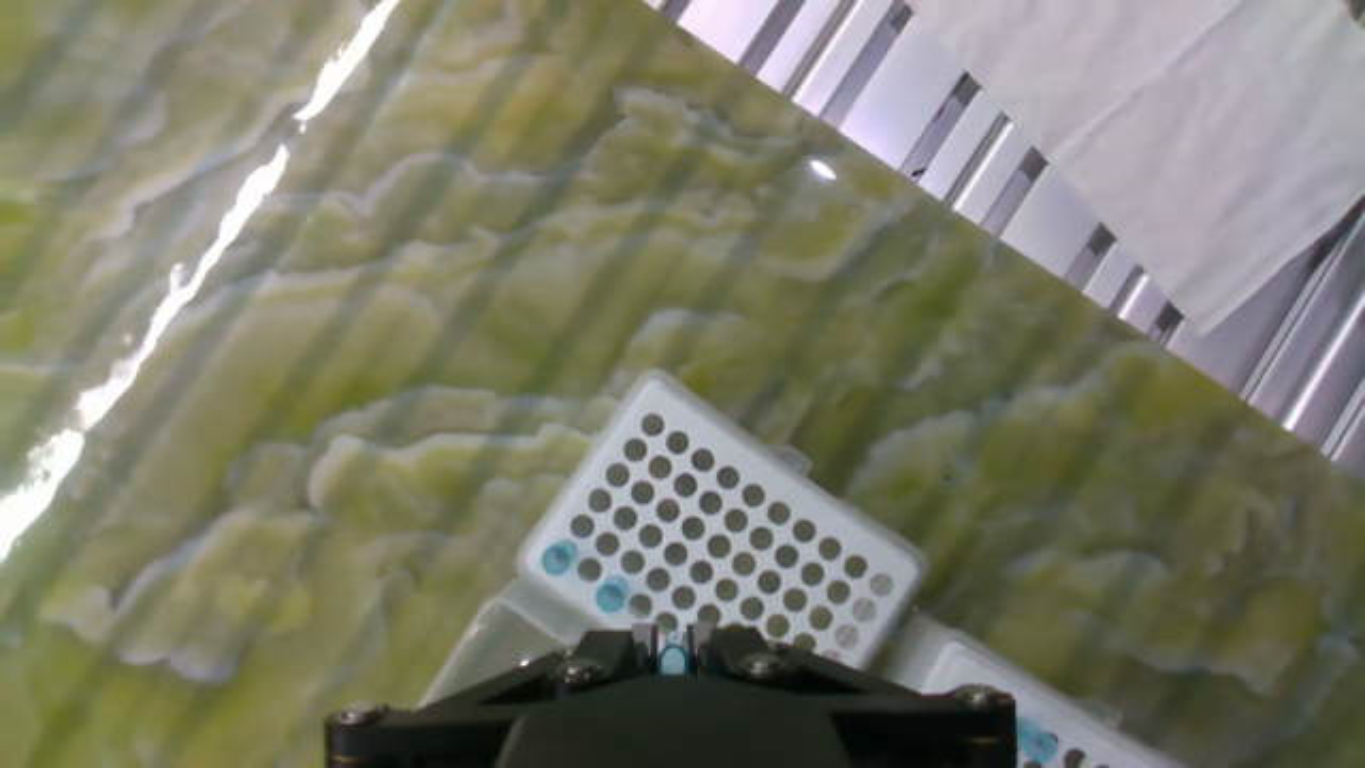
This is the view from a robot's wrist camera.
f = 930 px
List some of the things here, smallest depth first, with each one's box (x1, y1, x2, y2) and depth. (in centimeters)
blue pipette tip: [542, 540, 576, 576]; 30.9 cm
blue pipette tip: [595, 576, 629, 614]; 31.0 cm
white pipette tip box: [885, 617, 1179, 768]; 31.2 cm
white pipette tip box: [518, 373, 926, 668]; 31.4 cm
white cloth: [911, 0, 1365, 331]; 37.0 cm
metal slatted rack: [644, 0, 1365, 474]; 37.3 cm

